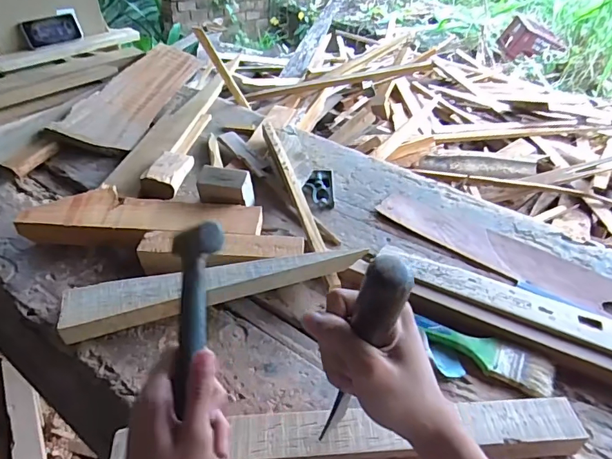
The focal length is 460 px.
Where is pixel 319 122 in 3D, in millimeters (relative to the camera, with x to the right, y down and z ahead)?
(54, -419, 1791)

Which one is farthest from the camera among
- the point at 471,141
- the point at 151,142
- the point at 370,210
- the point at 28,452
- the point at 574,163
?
the point at 471,141

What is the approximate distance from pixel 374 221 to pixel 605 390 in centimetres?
39.0

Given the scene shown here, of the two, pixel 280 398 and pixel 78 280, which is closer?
pixel 280 398

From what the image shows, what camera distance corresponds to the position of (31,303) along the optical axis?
0.598 metres

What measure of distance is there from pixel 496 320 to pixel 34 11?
1327 millimetres

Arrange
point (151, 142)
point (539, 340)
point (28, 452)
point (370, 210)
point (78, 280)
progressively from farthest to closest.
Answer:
point (28, 452), point (151, 142), point (370, 210), point (78, 280), point (539, 340)

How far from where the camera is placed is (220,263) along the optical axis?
60.8 cm

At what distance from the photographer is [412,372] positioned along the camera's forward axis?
1.005 ft

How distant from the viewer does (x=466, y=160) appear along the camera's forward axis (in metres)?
1.608

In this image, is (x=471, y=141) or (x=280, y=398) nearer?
(x=280, y=398)

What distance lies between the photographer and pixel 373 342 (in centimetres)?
30.3

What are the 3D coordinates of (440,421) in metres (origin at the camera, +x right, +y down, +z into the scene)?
(0.090, 0.128, 0.304)

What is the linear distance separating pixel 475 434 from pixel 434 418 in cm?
18.0

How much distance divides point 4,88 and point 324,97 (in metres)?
1.093

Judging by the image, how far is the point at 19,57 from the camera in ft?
3.874

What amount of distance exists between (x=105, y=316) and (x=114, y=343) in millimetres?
37

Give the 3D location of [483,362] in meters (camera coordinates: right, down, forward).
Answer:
(0.215, 0.161, 0.550)

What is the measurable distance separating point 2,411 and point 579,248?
4.423 feet

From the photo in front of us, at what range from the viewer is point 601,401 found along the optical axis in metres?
0.525

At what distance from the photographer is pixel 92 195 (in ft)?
2.381

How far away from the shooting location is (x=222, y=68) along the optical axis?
101.3cm
